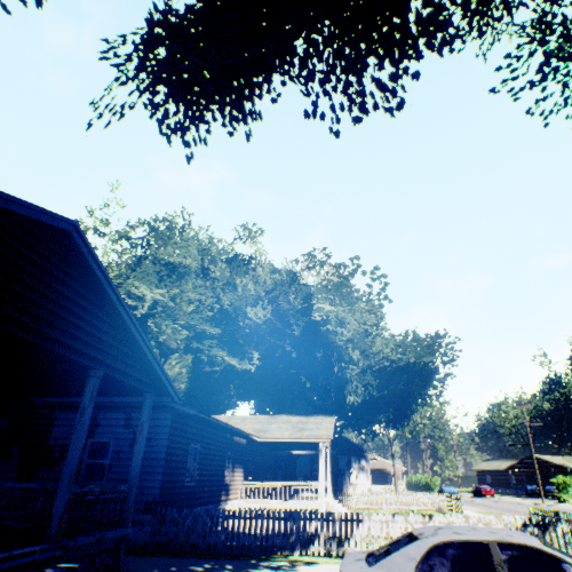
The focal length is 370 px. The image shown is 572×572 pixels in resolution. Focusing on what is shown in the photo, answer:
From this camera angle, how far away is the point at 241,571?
921 cm

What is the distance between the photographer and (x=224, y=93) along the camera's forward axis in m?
11.4

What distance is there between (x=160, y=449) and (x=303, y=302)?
19.2 meters

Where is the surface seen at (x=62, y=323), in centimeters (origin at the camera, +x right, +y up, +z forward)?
(-447, -80, 766)

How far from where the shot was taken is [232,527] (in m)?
11.7

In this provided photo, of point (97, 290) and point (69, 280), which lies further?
point (97, 290)

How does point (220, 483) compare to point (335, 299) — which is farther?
point (335, 299)

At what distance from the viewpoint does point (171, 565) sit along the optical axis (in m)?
9.84

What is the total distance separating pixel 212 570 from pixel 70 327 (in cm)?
731

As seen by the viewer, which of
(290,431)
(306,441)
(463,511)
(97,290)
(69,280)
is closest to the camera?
(69,280)

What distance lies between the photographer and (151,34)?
33.5 ft

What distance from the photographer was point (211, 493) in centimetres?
1701

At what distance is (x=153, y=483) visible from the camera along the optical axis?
1275 cm

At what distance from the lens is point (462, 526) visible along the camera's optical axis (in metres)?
5.12

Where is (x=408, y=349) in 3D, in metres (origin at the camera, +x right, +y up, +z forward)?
(10.68, -5.62, 30.58)

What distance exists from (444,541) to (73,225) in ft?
27.1

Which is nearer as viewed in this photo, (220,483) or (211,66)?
(211,66)

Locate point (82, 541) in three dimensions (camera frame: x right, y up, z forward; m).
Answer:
(-4.21, -5.36, 7.50)

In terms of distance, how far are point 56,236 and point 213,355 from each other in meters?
22.0

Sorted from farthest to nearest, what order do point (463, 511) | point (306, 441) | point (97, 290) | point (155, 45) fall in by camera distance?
point (463, 511) → point (306, 441) → point (155, 45) → point (97, 290)

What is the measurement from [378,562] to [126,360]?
296 inches

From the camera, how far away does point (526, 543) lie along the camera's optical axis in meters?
4.35

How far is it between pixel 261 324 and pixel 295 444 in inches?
422
